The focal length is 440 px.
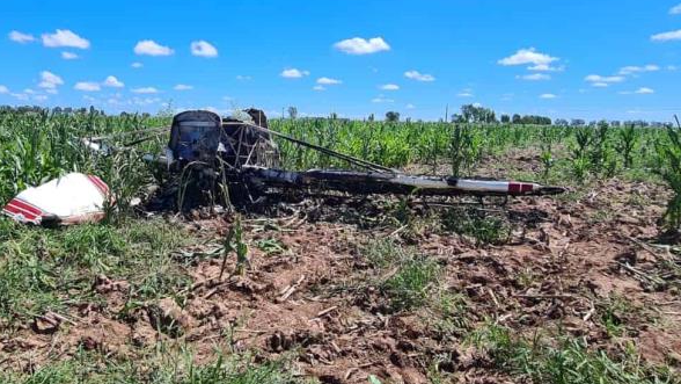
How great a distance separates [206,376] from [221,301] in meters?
1.36

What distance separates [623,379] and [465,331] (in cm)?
98

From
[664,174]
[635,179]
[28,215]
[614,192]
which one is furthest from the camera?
[635,179]

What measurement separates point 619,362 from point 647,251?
315 cm

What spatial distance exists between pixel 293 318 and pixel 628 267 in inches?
148

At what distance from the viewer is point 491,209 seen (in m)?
7.40

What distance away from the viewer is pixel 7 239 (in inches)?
184

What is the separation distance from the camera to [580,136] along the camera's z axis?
14474 mm

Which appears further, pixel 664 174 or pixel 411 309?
pixel 664 174

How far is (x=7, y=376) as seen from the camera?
2414 mm

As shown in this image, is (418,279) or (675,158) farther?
(675,158)

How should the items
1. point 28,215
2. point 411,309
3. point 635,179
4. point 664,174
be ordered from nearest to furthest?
1. point 411,309
2. point 28,215
3. point 664,174
4. point 635,179

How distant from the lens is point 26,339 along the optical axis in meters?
2.95

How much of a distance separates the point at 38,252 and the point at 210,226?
7.16 feet

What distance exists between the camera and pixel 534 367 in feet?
10.4

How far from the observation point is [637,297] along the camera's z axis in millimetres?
4594

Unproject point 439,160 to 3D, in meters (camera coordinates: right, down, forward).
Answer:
(3.68, -1.26, 17.96)

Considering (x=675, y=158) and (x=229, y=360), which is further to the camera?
(x=675, y=158)

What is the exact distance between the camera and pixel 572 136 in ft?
115

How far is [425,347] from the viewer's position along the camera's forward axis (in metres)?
3.40

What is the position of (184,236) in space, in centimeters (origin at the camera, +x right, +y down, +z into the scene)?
(-201, 56, 541)

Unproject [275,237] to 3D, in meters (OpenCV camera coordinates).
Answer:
(-0.92, 0.60, 5.85)

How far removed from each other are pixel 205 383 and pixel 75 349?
112 cm
